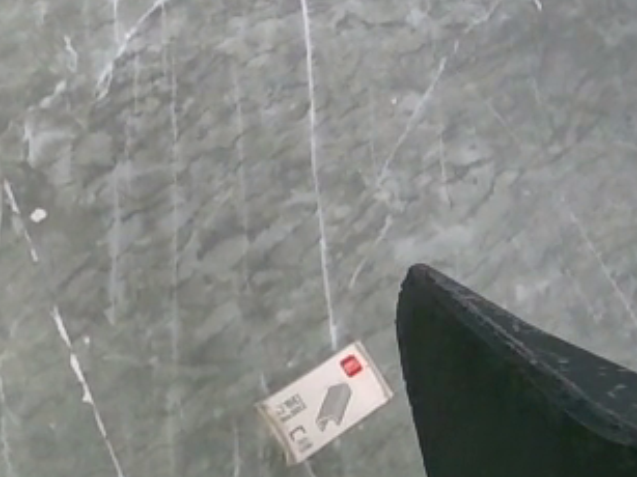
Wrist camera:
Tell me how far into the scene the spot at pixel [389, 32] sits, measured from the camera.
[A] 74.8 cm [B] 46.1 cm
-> B
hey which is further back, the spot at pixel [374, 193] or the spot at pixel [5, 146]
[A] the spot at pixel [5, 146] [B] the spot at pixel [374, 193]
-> B
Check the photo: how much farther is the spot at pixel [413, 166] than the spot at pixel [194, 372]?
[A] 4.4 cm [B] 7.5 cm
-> B
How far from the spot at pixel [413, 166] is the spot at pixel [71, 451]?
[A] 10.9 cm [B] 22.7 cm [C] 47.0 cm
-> B
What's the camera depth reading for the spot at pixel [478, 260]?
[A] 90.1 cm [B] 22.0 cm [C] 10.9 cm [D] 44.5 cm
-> D
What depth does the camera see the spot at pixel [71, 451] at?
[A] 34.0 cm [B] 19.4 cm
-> A
